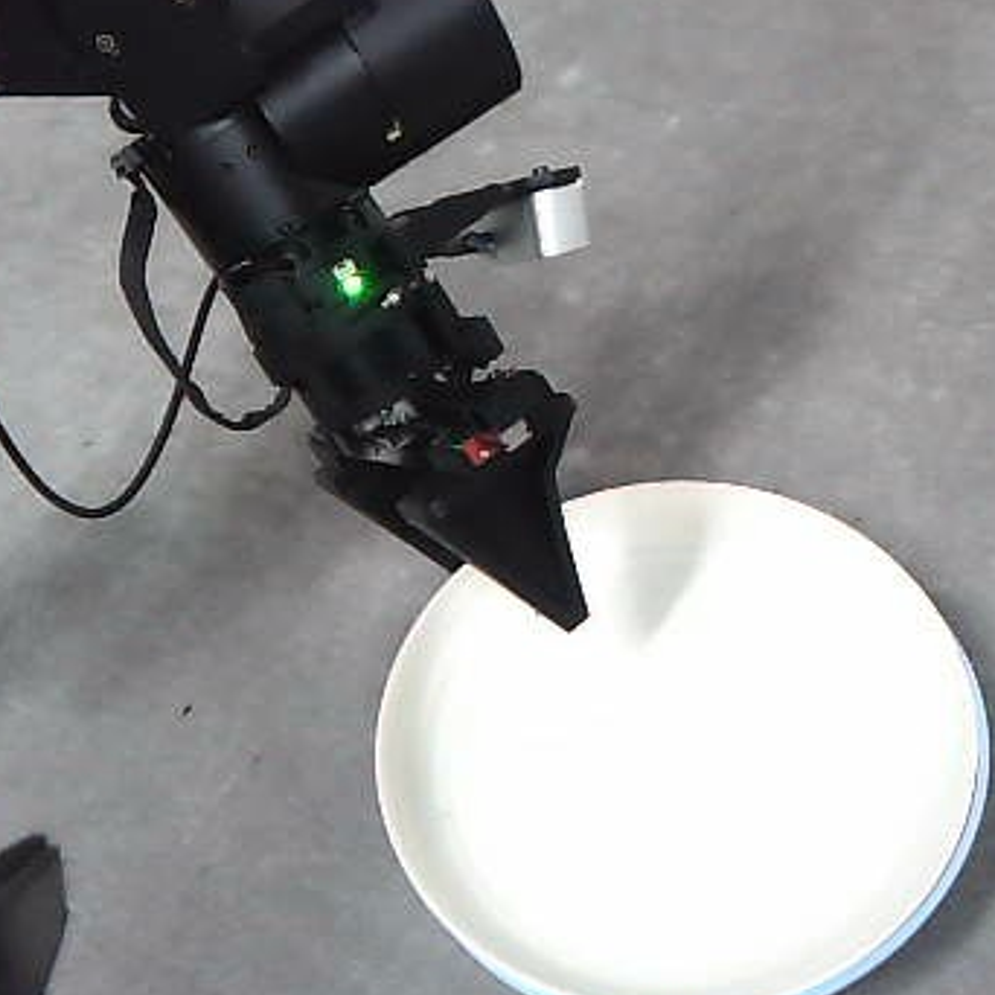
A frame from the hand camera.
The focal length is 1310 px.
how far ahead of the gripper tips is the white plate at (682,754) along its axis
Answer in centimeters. About 30.7 cm
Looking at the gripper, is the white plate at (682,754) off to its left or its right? Right
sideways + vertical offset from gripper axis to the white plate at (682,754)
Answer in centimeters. 4.9 cm to the right, 16.3 cm down
